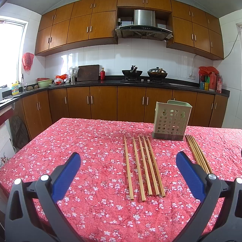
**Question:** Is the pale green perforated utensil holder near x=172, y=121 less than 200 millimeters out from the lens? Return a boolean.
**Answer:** False

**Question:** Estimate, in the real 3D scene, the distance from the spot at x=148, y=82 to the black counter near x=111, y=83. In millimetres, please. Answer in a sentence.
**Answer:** The segment joining the spot at x=148, y=82 and the black counter near x=111, y=83 has a length of 494 millimeters.

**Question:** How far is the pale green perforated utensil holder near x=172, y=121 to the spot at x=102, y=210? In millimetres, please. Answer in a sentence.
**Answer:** The actual distance between the pale green perforated utensil holder near x=172, y=121 and the spot at x=102, y=210 is close to 343 millimeters.

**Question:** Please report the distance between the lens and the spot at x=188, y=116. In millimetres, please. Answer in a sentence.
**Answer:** Relative to the camera, the spot at x=188, y=116 sits at a depth of 353 millimeters.

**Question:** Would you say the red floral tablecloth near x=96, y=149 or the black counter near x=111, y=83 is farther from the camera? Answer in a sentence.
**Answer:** Checking the red floral tablecloth near x=96, y=149 against the black counter near x=111, y=83, the farther from the camera turns out to be the black counter.

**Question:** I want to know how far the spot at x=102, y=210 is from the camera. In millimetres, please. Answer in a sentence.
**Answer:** As far as I can tell, the spot at x=102, y=210 is 165 millimeters from the camera.

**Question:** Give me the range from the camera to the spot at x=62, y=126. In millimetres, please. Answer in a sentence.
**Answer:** In this image, the depth of the spot at x=62, y=126 is roughly 489 millimeters.

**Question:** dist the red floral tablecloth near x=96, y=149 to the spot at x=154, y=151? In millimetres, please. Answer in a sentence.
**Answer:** A straight line from the red floral tablecloth near x=96, y=149 to the spot at x=154, y=151 would be 184 millimeters long.

